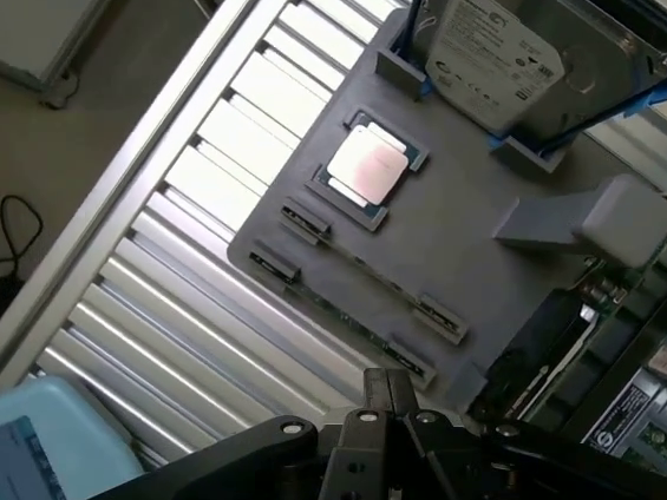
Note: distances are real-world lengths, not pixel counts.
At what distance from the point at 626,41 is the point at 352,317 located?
0.714ft

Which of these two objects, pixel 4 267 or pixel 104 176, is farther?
pixel 4 267

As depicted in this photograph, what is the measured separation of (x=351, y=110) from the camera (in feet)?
0.990

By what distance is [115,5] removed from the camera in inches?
48.40

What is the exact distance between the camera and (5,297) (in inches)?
50.24

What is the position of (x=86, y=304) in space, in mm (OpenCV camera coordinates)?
(-178, 40, 338)

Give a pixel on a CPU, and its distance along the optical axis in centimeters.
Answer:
(372,166), 29.8 centimeters

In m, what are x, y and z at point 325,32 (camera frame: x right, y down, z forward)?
(-0.006, -0.151, 0.321)

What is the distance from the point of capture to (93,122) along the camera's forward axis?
1244mm

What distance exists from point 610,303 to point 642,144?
0.143m

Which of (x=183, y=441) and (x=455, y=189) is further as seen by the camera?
(x=183, y=441)

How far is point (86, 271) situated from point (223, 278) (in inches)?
3.91

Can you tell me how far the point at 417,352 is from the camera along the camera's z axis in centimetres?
31.5

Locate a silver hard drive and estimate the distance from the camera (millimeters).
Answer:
(527,45), 196 millimeters

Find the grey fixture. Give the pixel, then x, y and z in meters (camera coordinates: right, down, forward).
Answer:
(466, 247), at (0.090, -0.002, 0.311)

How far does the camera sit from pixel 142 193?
1.086ft

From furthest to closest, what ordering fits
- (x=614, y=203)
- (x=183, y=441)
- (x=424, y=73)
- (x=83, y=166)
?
(x=83, y=166) > (x=183, y=441) > (x=424, y=73) > (x=614, y=203)

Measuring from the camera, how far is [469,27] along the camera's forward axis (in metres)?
0.212

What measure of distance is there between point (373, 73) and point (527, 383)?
21.5 cm

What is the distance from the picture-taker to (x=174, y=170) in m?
0.329

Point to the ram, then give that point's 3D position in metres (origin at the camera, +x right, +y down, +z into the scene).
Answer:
[353,323], at (0.014, 0.050, 0.317)
